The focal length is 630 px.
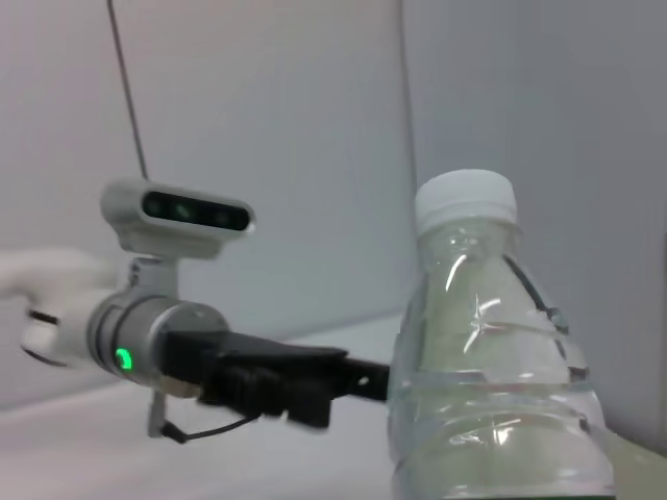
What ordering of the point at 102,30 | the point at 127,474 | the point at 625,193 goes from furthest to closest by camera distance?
the point at 102,30 > the point at 127,474 > the point at 625,193

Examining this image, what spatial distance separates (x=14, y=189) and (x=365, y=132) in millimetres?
429

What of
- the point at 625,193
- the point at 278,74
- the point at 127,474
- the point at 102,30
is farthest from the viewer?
the point at 278,74

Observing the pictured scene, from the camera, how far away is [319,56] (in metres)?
0.80

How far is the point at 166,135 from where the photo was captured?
76.2 cm

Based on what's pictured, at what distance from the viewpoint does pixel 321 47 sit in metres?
0.80

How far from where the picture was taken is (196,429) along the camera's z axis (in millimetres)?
691

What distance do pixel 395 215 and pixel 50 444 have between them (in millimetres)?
510

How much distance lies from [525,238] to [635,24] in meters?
0.25

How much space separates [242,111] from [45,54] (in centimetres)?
22.3

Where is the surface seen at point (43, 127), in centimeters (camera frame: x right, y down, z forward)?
(-33.1, -13.9, 70.9)

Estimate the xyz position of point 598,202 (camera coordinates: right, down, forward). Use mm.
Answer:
(238, -46, 586)

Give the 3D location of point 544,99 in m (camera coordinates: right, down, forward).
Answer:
(0.200, -0.150, 0.623)

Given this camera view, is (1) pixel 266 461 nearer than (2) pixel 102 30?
Yes

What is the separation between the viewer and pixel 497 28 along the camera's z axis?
26.16 inches

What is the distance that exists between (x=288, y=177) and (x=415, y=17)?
0.846 feet

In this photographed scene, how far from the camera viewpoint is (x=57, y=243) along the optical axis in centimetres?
74.2

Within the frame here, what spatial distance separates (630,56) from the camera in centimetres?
52.4

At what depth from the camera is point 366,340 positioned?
34.17 inches

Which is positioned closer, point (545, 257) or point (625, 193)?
point (625, 193)

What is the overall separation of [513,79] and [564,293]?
0.747 ft

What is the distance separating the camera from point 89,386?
2.611 ft

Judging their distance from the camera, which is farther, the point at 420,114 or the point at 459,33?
the point at 420,114
